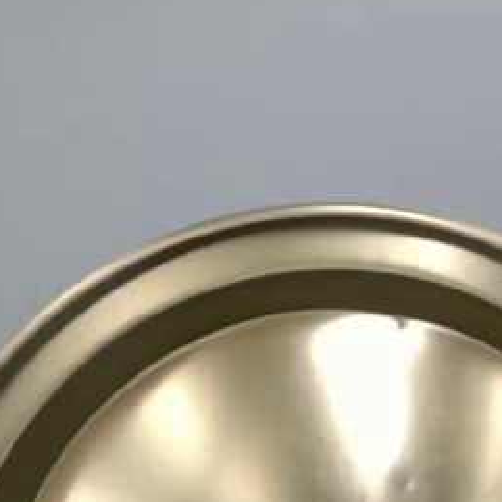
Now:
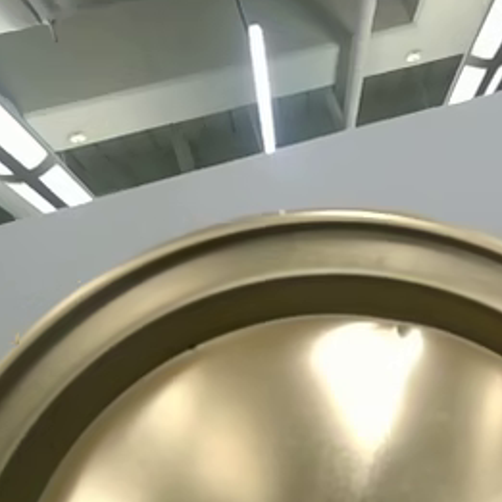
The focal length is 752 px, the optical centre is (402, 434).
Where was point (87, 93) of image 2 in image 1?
out of view
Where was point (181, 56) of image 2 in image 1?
out of view
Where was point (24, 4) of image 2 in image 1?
out of view
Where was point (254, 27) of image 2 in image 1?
out of view
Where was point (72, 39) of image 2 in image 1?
out of view
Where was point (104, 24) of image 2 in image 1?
out of view
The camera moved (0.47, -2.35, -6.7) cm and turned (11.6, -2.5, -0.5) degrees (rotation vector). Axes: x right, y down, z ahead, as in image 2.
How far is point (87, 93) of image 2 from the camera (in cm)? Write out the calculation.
In image 1: out of view, so can't triangulate
Depth: about 256.7 cm
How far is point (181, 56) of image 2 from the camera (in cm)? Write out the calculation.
In image 1: out of view, so can't triangulate
Depth: about 256.2 cm
